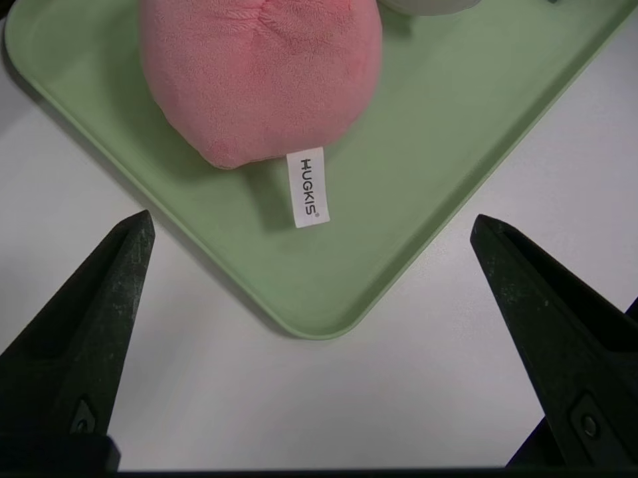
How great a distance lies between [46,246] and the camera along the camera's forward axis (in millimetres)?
234

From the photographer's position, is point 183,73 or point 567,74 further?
point 567,74

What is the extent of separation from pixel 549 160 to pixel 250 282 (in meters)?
0.222

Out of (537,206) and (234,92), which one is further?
(537,206)

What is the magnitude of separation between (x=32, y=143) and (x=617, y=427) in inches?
11.19

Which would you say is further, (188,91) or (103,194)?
(103,194)

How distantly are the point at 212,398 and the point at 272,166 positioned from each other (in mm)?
145

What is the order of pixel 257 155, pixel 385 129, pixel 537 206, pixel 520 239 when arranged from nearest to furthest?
pixel 520 239, pixel 257 155, pixel 385 129, pixel 537 206

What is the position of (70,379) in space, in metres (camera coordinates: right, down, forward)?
(-0.042, 0.024, 0.068)

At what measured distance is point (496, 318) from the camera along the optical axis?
0.292 metres

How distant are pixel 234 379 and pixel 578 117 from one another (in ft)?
0.968

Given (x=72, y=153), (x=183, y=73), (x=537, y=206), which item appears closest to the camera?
(x=183, y=73)

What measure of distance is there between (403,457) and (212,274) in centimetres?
16.5

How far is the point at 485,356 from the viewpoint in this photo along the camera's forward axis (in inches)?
11.36

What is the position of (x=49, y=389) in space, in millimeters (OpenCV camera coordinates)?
(-43, 24, 64)

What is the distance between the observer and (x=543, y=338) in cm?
9.4

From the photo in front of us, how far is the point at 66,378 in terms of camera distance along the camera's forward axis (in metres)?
0.066

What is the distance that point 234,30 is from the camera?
7.31 inches

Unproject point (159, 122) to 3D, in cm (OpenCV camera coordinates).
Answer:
(-9.7, -7.0, 25.1)

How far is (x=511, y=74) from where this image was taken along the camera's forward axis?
30.6cm

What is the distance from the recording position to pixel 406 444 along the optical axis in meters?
0.273

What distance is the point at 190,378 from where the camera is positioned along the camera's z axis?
0.809 ft

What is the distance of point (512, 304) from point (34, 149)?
10.16 inches
